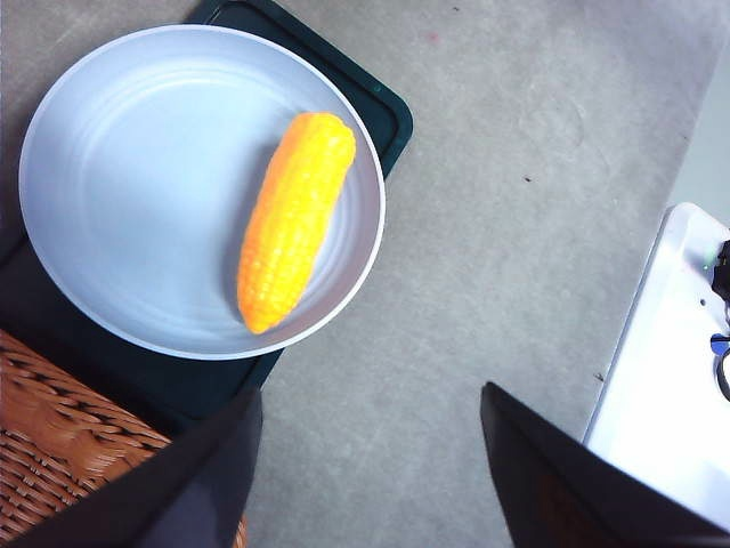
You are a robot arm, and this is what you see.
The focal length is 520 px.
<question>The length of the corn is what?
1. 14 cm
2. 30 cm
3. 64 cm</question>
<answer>1</answer>
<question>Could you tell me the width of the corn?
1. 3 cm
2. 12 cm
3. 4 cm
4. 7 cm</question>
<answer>3</answer>
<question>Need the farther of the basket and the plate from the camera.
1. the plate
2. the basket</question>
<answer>1</answer>
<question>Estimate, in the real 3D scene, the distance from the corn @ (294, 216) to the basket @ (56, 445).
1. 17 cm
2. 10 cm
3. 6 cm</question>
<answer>1</answer>
